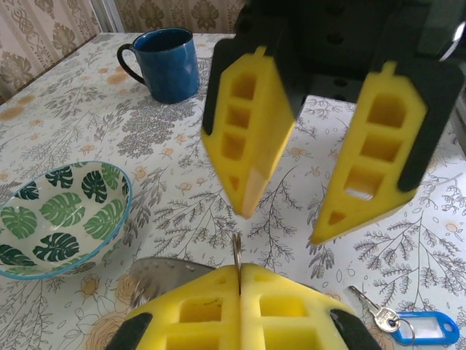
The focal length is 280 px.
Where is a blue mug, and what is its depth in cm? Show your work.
Location: (167, 76)
Edge pixels: (152, 31), (164, 102)
Size in pixels = sqrt((164 - 152)^2 + (102 - 31)^2) = 72 px
Physical size ≈ 11.2 cm
Depth = focal length * physical size / size in pixels = 280 * 11.2 / 72 = 43.6 cm
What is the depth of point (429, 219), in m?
0.272
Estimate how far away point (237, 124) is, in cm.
11.5
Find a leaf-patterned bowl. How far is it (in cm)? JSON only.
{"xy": [62, 222], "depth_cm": 28.8}
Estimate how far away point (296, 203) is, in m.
0.298
